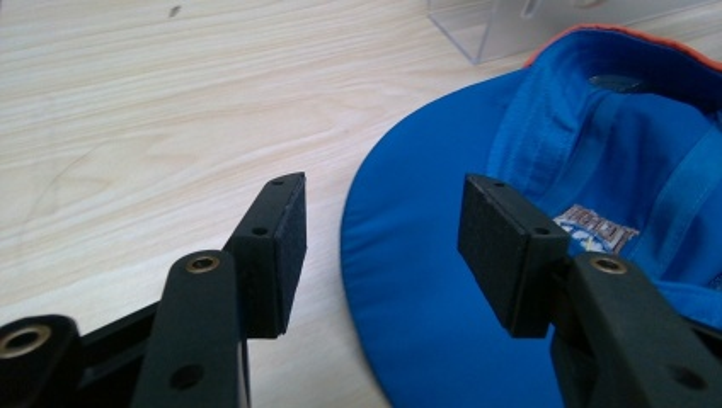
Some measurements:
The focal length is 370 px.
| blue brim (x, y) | (409,281) |
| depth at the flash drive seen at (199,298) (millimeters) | Flash drive not visible. |
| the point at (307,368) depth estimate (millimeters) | 137 |
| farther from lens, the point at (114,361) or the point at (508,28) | point at (508,28) |
